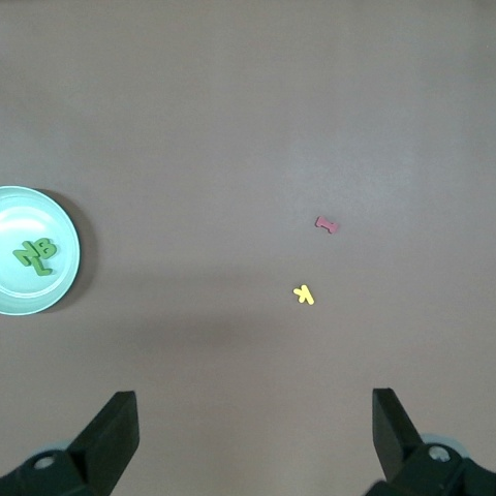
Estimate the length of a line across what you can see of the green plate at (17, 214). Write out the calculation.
Physical size: about 18.6 cm
Opposite edges: (14, 186), (14, 314)
Apparent size = 314 - 186 = 128 px
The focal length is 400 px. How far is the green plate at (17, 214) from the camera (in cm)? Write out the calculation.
Distance from the camera = focal length * physical size / apparent size = 400 * 18.6 / 128 = 58.1 cm
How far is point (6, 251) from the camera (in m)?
0.589
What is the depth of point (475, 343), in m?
0.616
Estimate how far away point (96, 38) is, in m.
0.569
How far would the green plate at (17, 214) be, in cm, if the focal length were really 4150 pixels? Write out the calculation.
Distance from the camera = focal length * physical size / apparent size = 4150 * 18.6 / 128 = 603.0 cm
